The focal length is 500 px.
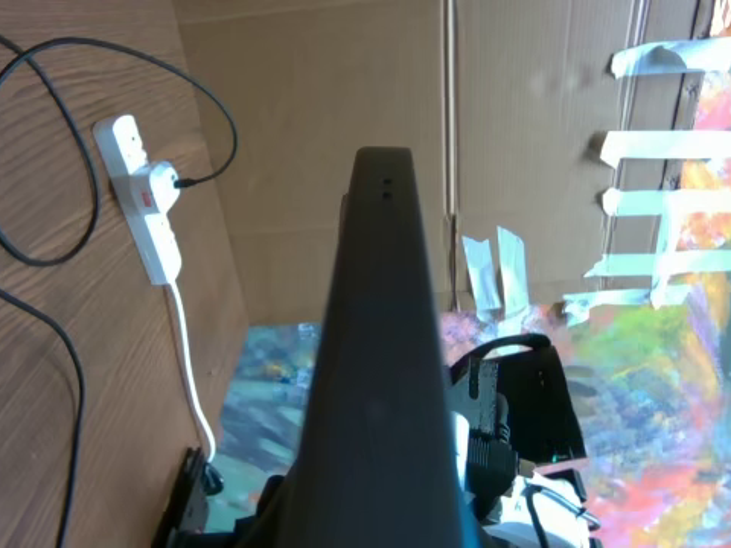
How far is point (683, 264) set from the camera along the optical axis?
1.025 meters

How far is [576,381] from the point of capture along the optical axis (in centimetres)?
117.0

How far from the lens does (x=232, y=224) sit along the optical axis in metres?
0.946

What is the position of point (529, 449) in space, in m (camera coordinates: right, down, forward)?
(0.078, 0.084, 0.239)

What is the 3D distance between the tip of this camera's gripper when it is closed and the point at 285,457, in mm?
1256

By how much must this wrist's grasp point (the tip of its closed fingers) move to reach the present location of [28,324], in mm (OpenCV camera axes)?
(-267, 7, 290)

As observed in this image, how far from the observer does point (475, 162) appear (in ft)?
2.953

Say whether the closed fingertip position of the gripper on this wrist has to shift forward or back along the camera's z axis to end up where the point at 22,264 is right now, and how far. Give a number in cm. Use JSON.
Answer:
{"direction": "forward", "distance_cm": 29.0}

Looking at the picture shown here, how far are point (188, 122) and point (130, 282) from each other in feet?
1.135

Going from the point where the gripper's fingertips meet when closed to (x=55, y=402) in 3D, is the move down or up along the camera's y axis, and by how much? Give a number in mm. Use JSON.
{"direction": "down", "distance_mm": 76}

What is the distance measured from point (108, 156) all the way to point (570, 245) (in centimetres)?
83.0

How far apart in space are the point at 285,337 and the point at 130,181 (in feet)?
1.971

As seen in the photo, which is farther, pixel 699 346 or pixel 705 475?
pixel 705 475

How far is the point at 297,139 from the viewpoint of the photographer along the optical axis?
869mm

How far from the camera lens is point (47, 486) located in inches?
15.33

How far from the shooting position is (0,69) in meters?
0.381

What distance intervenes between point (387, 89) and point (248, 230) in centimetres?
36.7

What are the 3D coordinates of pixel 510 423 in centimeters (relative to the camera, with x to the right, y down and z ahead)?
(7.0, 7.2, 24.0)

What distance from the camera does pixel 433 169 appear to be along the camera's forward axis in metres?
0.901

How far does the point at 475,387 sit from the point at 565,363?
996 millimetres

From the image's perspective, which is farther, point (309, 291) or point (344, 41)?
point (309, 291)

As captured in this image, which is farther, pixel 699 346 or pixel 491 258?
pixel 699 346

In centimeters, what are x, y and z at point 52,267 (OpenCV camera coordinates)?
(-27.6, -0.6, 42.3)

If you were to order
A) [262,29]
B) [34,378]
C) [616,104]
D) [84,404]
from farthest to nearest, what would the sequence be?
[616,104] > [262,29] > [84,404] > [34,378]

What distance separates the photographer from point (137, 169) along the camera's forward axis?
1.767 ft

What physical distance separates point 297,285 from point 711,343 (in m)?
0.933

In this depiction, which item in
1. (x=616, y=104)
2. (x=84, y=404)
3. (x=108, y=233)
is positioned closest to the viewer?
(x=84, y=404)
